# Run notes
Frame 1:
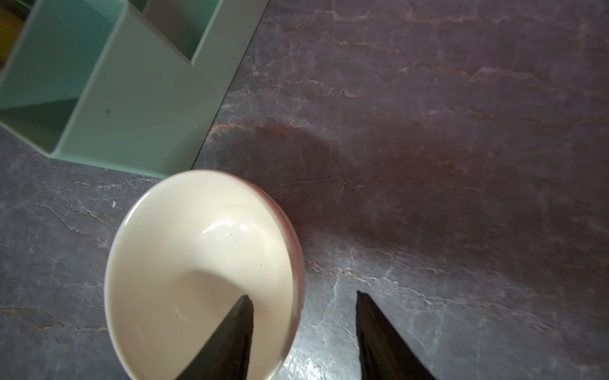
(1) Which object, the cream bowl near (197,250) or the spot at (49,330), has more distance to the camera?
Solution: spot at (49,330)
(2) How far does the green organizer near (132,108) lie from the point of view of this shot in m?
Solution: 0.126
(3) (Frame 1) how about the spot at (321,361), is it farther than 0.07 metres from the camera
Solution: Yep.
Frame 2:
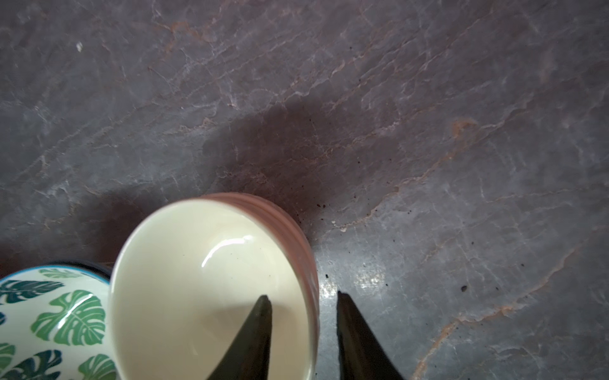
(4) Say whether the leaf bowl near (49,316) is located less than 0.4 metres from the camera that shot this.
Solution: Yep.
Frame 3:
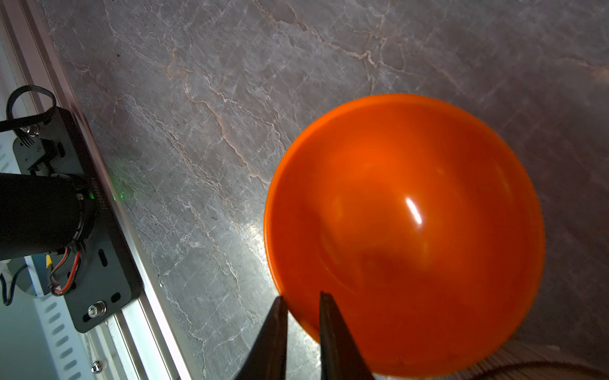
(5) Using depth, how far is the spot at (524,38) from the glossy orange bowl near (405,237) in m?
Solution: 0.155
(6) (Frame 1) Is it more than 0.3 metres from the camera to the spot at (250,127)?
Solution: Nope.
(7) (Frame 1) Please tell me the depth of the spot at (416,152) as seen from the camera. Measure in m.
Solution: 0.155
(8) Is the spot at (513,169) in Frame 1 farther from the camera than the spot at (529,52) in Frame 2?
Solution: Nope.
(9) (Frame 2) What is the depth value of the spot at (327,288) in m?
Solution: 0.190
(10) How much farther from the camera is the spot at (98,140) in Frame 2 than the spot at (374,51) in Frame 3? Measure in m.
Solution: 0.035
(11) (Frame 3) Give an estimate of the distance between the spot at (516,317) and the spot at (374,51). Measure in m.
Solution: 0.169
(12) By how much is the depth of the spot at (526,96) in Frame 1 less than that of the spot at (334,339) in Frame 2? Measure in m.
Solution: 0.047
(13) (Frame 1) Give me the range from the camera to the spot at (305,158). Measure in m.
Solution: 0.171
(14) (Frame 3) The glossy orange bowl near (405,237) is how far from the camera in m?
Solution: 0.127
